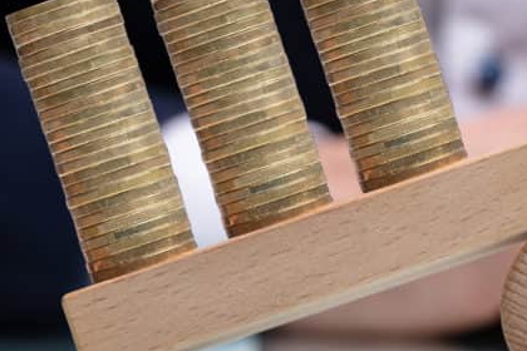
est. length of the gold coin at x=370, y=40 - 0.022 m
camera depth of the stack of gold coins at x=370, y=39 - 0.408 m
